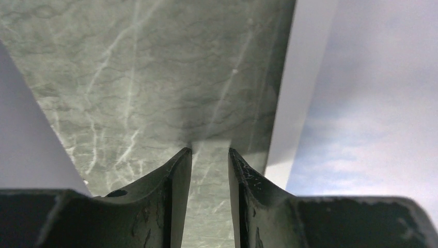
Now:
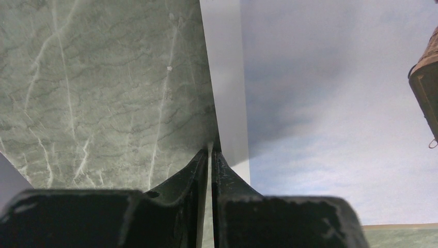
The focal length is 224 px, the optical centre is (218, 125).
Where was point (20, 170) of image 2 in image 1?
[67, 150]
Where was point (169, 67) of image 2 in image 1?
[234, 70]
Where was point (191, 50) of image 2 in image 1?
[260, 56]
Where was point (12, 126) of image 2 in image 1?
[70, 108]
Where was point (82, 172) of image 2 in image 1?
[125, 160]
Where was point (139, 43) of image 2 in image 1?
[211, 44]
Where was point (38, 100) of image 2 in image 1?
[101, 86]
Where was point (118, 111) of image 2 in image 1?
[174, 106]
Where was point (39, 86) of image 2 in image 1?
[105, 73]
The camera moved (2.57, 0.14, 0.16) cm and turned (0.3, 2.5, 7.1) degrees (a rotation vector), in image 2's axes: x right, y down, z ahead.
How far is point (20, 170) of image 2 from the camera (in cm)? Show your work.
Same point in image 1: (67, 150)
Lens distortion: small
Corrected for the turn = (67, 150) rotated by (-0.3, -2.5, -7.1) degrees = (57, 172)
Disparity in x = 57 − 20 = 37 px
Pixels from centre = 57 − 218 = -161 px
Depth = (focal length × move right − pixels from centre × move ahead) / disparity = (224 × 2.57 − (-161) × 0.16) / 37 = (575.68 − (-25.76)) / 37 = 601.44 / 37 = 16.3 cm
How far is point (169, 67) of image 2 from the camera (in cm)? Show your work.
Same point in image 1: (234, 70)
Lens distortion: small
Corrected for the turn = (234, 70) rotated by (-0.3, -2.5, -7.1) degrees = (217, 70)
Disparity in x = 217 − 169 = 48 px
Pixels from centre = 217 − 218 = -1 px
Depth = (focal length × move right − pixels from centre × move ahead) / disparity = (224 × 2.57 − (-1) × 0.16) / 48 = (575.68 − (-0.16)) / 48 = 575.84 / 48 = 12.0 cm
